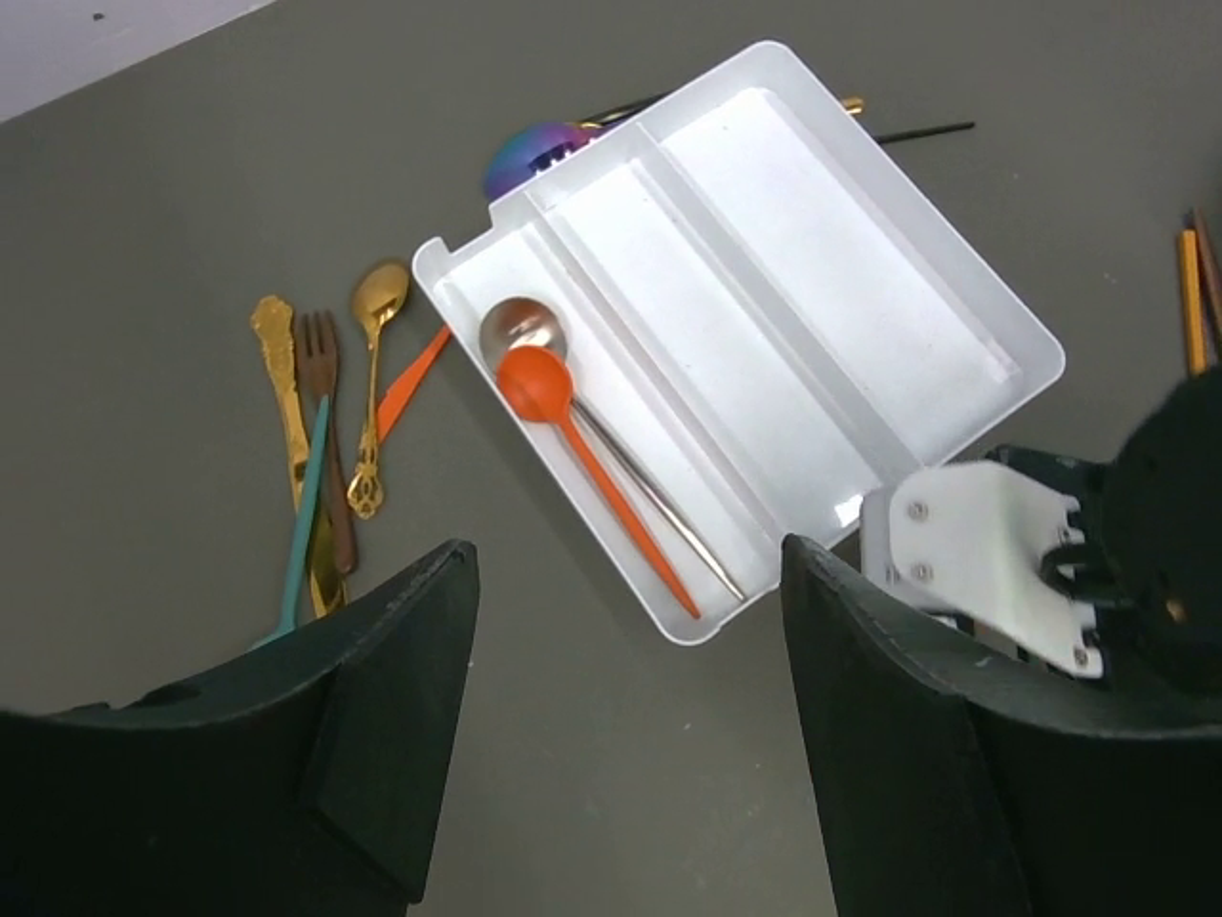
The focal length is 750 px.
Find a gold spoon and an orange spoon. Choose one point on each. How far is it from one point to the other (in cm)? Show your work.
Gold spoon: at (379, 295), depth ≈ 45.0 cm
Orange spoon: at (392, 405), depth ≈ 43.5 cm
Gap in the image plane ≈ 6.9 cm
Depth gap = 45.0 - 43.5 = 1.5 cm
Distance = √(gap in the image plane² + depth gap²) = √(6.9² + 1.5²) = 7.1 cm
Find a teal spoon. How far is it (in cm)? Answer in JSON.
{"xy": [302, 526], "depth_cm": 41.1}
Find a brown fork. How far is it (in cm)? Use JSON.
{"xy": [316, 325], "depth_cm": 44.9}
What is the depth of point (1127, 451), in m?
0.176
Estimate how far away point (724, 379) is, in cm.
43.2
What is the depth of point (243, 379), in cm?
44.5
